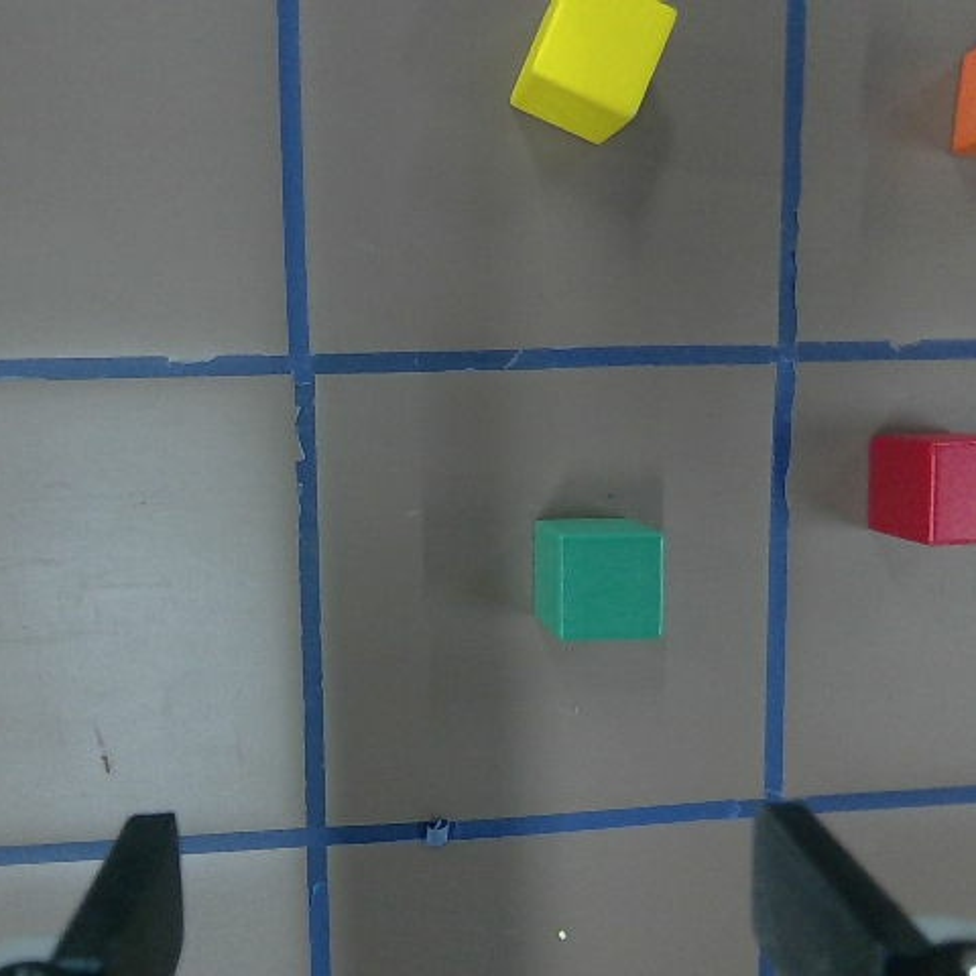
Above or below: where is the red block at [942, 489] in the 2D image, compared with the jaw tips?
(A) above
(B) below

A

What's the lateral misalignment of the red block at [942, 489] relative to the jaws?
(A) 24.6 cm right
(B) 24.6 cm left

A

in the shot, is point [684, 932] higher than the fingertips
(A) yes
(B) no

B

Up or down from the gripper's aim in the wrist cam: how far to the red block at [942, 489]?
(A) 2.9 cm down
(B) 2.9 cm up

B

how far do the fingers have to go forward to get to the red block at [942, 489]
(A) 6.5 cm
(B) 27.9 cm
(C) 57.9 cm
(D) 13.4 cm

B

